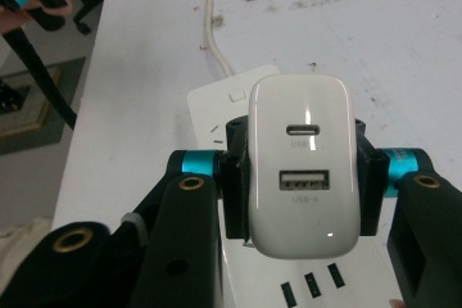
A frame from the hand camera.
Discarding the one that sits higher in the picture, which of the charger or the white power strip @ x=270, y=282 is kept?
A. the charger
B. the white power strip
B.

Which half of the photo, left or right, would you crop off to keep the charger?
A. left
B. right
A.

